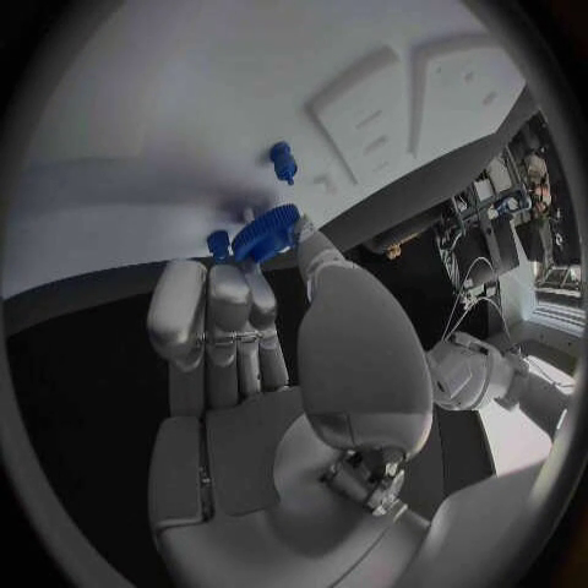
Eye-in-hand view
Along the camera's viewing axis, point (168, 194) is 7.7 cm out.
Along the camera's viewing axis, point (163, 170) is 6.2 cm out.
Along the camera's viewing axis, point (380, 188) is 17.9 cm out.
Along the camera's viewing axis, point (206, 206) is 10.5 cm out.
